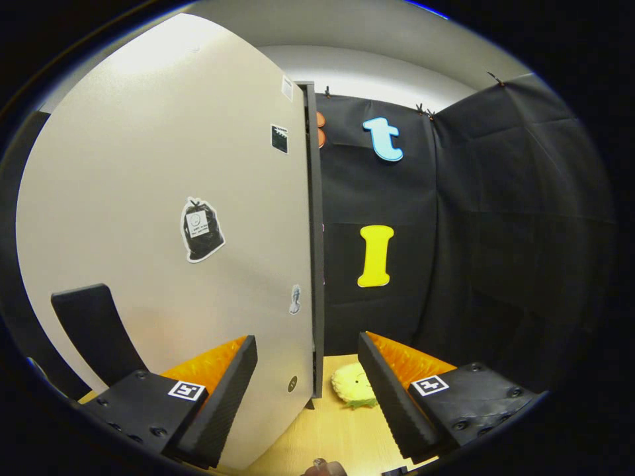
Operator: Which of the yellow fluffy shoe at pixel (351, 387) and the point at (308, 94) is the camera farther from? Reply in plain English.
Robot: The yellow fluffy shoe at pixel (351, 387) is further away.
Operator: How far does the point at (308, 94) sit from the yellow fluffy shoe at pixel (351, 387)? I need it in inches. Reply in plain English.
Robot: That's roughly 32.2 inches.
Operator: If you measured straight from the point at (349, 86) to the point at (370, 400) with a ruler, what would you get? I need it in inches. Reply in plain English.
Robot: About 58.4 inches, straight-line.
Operator: The point at (444, 336) — depth? I need it in inches. Reply in plain English.
Robot: I'd estimate 31.1 inches.
Operator: Say the depth of the point at (390, 262). I need it in inches. Reply in plain English.
Robot: Depth: 35.6 inches.
Operator: Depth estimate for the point at (404, 112), please. I need it in inches. Reply in plain English.
Robot: 34.8 inches.
